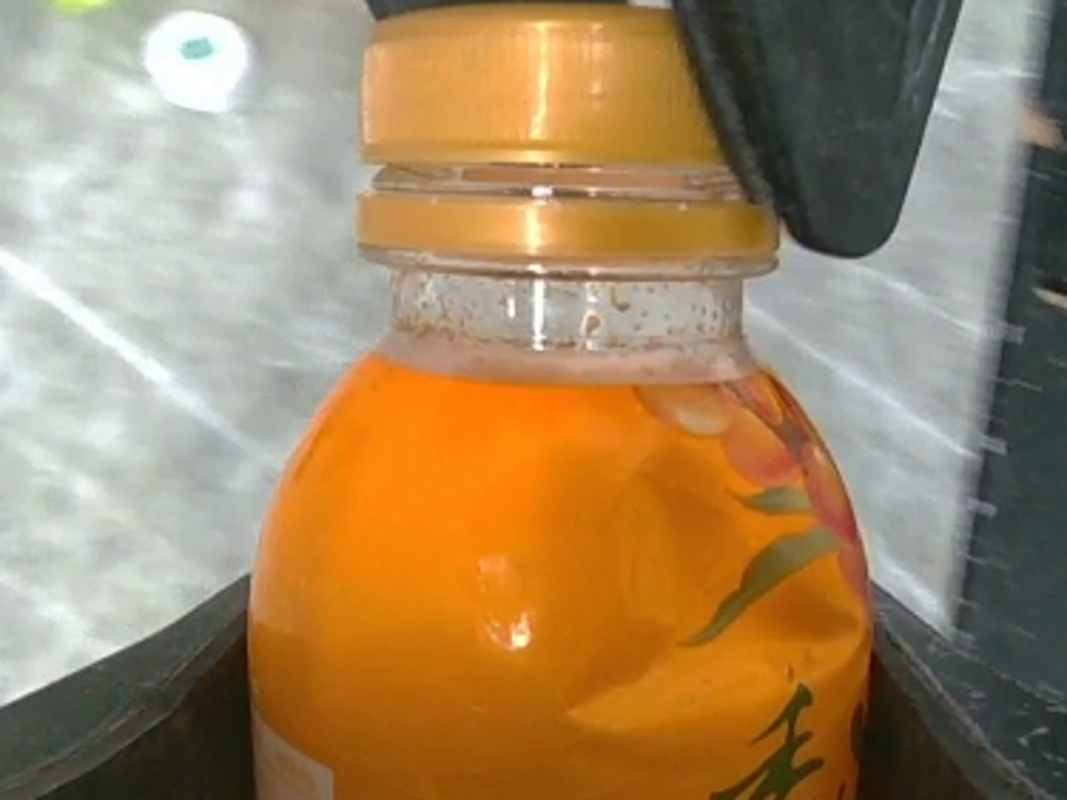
[request] In a camera frame with z pointing forward, is the z-offset from the bottle at (x=559, y=627) to the white cap at (x=200, y=55) negative or positive?
[reply] Positive.
[request] Which way in the image would the bottle at (x=559, y=627) need to slide to cover the white cap at (x=200, y=55), right or left?
[reply] Left.
[request] If the items were listed from top to bottom as they appear in the image, would the bottle at (x=559, y=627) come after the white cap at (x=200, y=55)?
[reply] Yes.
[request] Keeping the bottle at (x=559, y=627) visible while masking the white cap at (x=200, y=55), from which side of the image should a card slide in: right or left?
[reply] Left.
[request] If paint floods the photo upward from the bottom, does the white cap at (x=200, y=55) stay clear of it longer than the bottle at (x=559, y=627)?
[reply] Yes.
